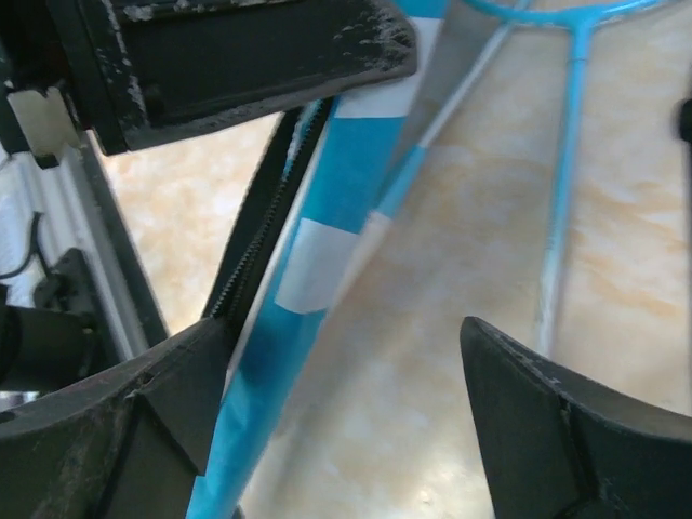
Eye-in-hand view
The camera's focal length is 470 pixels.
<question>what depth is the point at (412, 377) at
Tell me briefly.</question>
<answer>Maybe 251 mm.</answer>
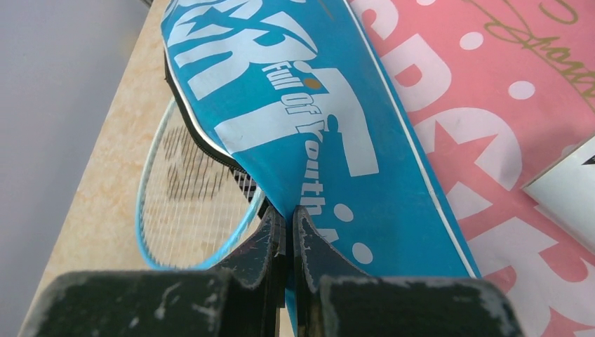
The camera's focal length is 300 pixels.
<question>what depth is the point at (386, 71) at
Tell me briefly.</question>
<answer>Maybe 304 mm.</answer>
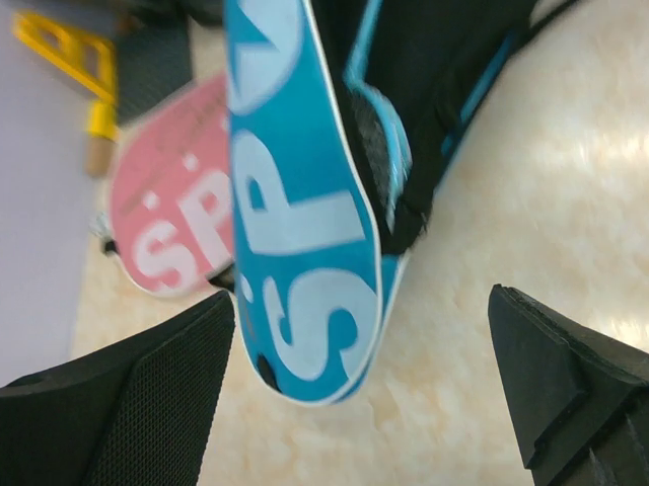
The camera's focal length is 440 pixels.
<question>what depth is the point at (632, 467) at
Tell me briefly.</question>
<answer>Maybe 65 mm.</answer>
